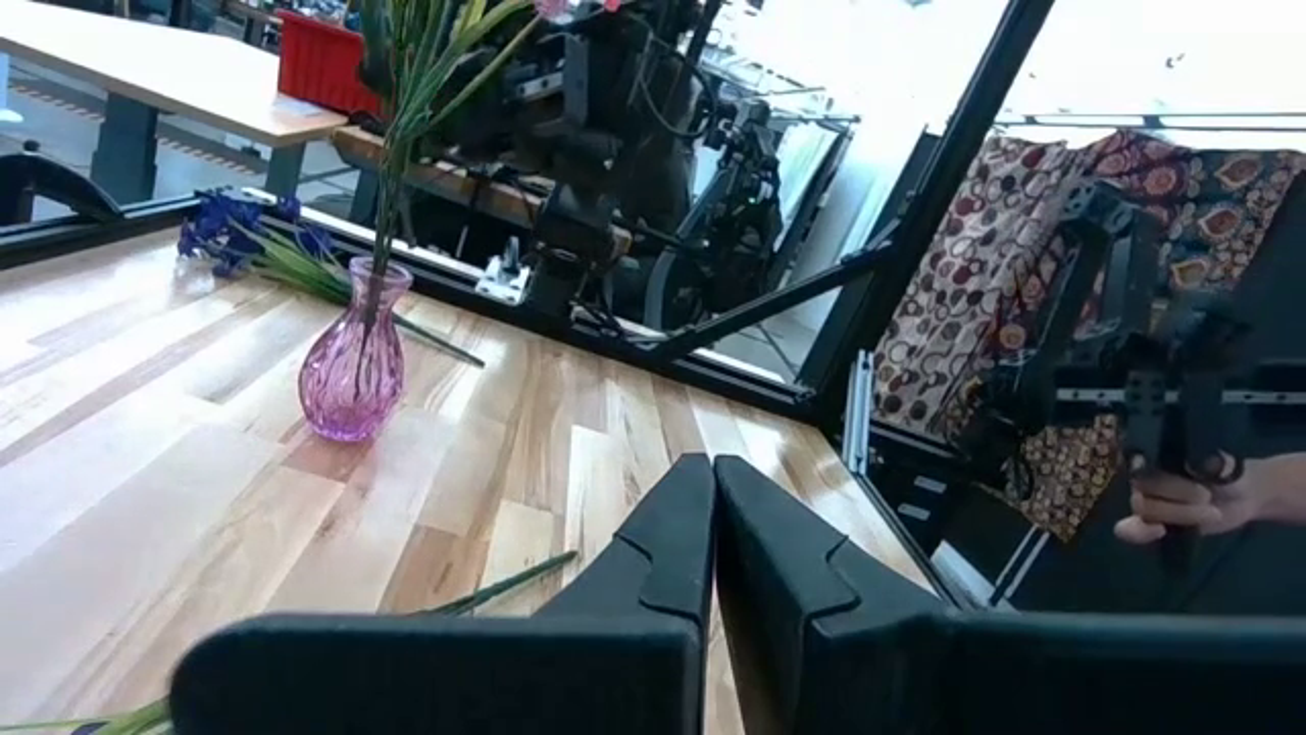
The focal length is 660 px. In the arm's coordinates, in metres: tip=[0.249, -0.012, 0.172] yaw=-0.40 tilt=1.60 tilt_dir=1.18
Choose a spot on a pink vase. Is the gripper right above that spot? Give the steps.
Pink vase: pixel (352, 374)
Where the gripper would land: below the image
Error right in the image: about -0.160 m
Error up in the image: about 0.284 m
Image right, in the arm's axes = (cos(yaw), sin(yaw)) = (cos(-0.40), sin(-0.40)) = (0.921, -0.389)
Image up, in the arm's axes = (-sin(yaw), cos(yaw)) = (0.389, 0.921)
Move = error right * image right + error up * image up = -0.160 * (0.921, -0.389) + 0.284 * (0.389, 0.921) = (-0.037, 0.324) m
Goal = tip + move = (0.249, -0.012) + (-0.037, 0.324) = (0.212, 0.312) m
Length of the move = sqrt((-0.037)^2 + 0.324^2) = 0.326 m
Lined up (within 0.02 m)? 0.326 >= 0.02, so no
